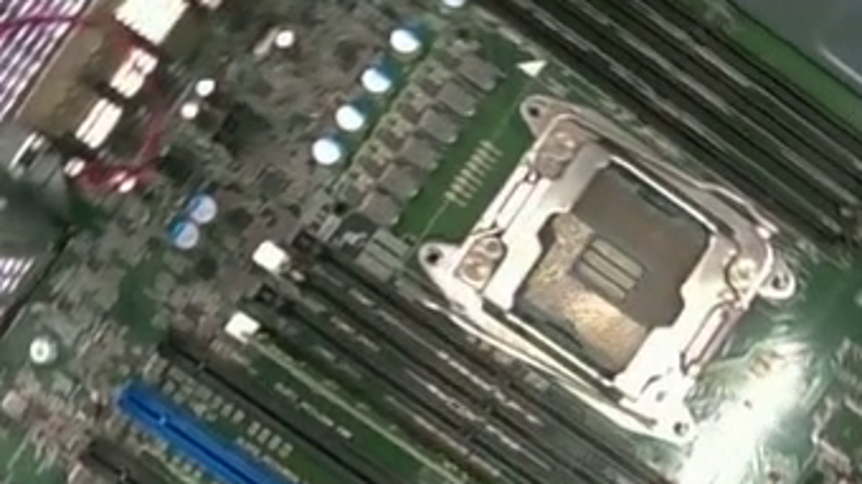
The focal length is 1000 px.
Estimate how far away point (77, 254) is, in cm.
31.2
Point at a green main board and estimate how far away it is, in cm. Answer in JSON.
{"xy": [837, 391], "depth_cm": 32.0}
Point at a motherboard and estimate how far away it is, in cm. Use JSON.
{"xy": [505, 285], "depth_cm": 30.9}
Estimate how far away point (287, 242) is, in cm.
29.4
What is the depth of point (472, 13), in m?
0.315
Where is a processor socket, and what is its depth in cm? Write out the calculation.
Position in the image: (607, 269)
Endpoints: (497, 192), (721, 341)
Apparent size = √((721 - 497)² + (341 - 192)²) = 269 px
Physical size ≈ 8.5 cm
Depth = focal length × physical size / apparent size = 1000 × 8.5 / 269 = 31.6 cm
